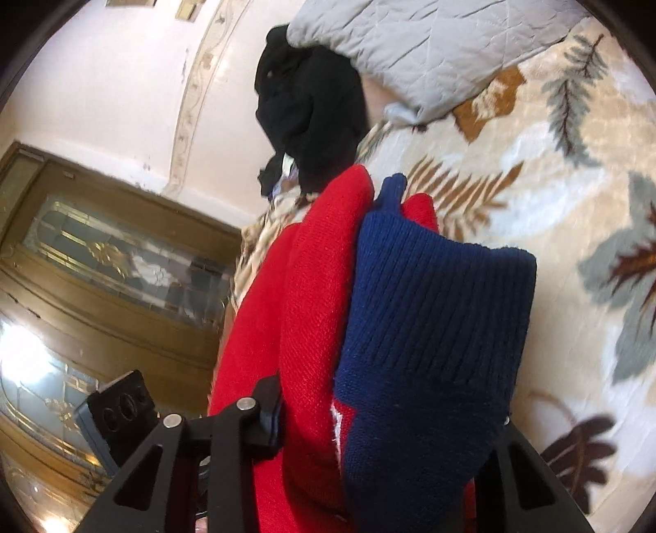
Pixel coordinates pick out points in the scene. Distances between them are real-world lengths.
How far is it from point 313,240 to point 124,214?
1.441 meters

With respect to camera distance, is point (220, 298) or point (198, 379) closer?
point (198, 379)

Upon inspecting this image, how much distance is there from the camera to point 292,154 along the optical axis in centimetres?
53.0

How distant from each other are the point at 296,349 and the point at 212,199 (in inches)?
56.69

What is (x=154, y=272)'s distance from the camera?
1.029 m

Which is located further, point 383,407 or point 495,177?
point 495,177

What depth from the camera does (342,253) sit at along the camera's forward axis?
3.84 inches

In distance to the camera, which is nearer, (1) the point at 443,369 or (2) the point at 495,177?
(1) the point at 443,369

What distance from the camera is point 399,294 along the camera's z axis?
81mm

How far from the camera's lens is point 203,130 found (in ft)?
2.654

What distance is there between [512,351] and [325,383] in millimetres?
63

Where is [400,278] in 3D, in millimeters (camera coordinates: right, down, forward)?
(23, -4, 83)

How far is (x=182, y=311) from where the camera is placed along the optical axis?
1081mm

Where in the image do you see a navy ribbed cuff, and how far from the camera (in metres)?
[434,328], 0.071 metres

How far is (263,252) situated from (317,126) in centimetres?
41.1

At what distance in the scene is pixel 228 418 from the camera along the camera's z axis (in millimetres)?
74

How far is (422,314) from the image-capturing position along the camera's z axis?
7.5cm

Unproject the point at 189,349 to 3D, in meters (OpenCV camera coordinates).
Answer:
(-0.693, 0.290, 1.057)
